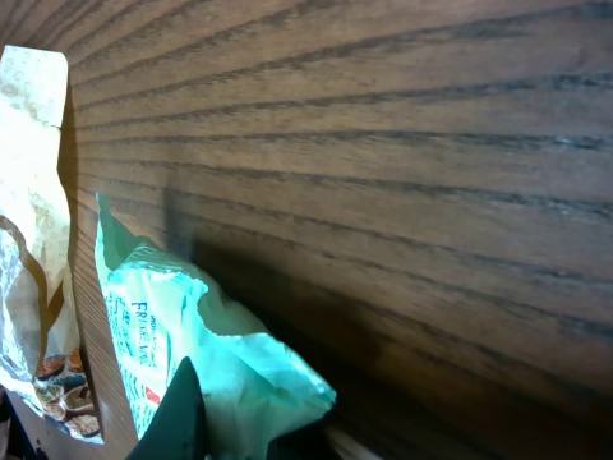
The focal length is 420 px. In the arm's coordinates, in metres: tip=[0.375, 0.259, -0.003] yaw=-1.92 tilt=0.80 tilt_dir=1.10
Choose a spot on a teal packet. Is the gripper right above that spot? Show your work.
Teal packet: at (174, 320)
Going straight down, the gripper lands at: (277, 361)
Offset right in the picture ≈ -0.009 m
Offset up in the picture ≈ 0.017 m
Picture right, in the arm's axes = (cos(yaw), sin(yaw)) = (cos(-1.92), sin(-1.92)) = (-0.342, -0.940)
Picture up, in the arm's axes = (-sin(yaw), cos(yaw)) = (0.940, -0.342)
Move = offset right × picture right + offset up × picture up = -0.009 × (-0.342, -0.940) + 0.017 × (0.940, -0.342) = (0.019, 0.003) m
Target = tip + move = (0.375, 0.259) + (0.019, 0.003) = (0.394, 0.262) m
Length of the move = √(0.019² + 0.003²) = 0.019 m
Lined up (within 0.02 m)? 0.019 < 0.02, so yes
